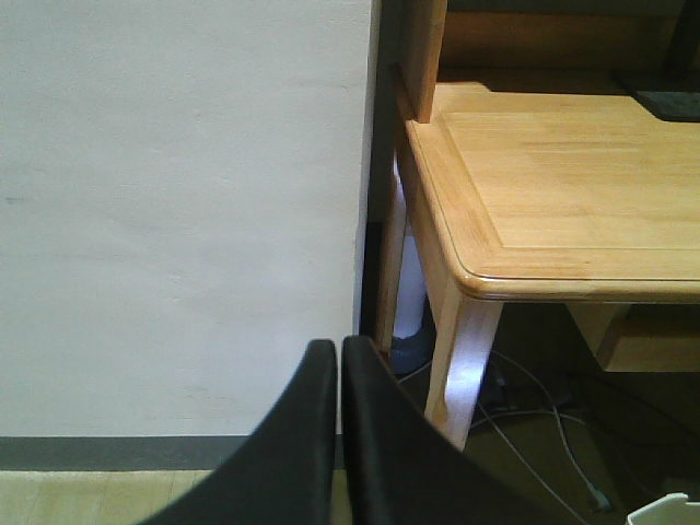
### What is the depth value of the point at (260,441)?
about 7.8 centimeters

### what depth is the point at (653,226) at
about 49.6 centimeters

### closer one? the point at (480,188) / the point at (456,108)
the point at (480,188)

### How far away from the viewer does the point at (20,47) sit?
about 60.8 centimeters

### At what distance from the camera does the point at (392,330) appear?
about 124.2 centimeters

